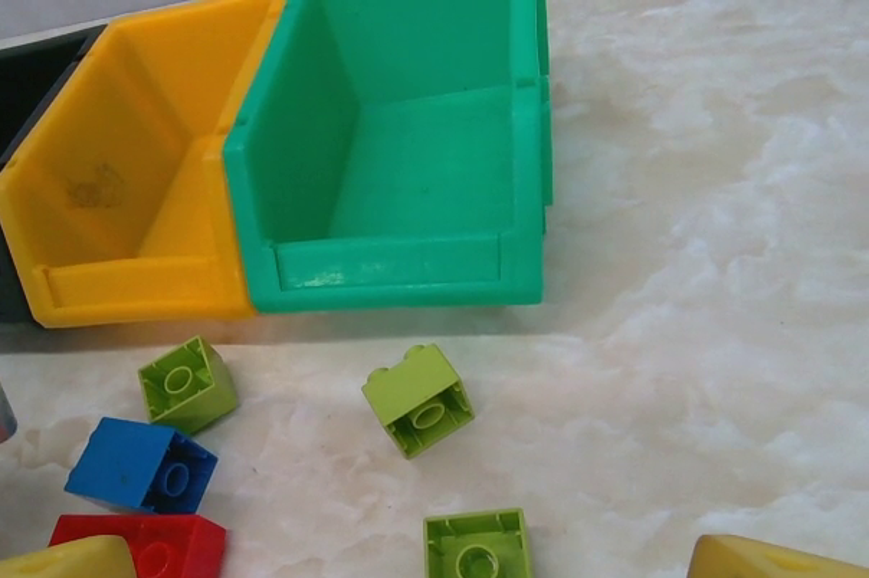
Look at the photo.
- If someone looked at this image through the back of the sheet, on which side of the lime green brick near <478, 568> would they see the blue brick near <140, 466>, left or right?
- Right.
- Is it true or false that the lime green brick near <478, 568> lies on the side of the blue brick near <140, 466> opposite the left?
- True.
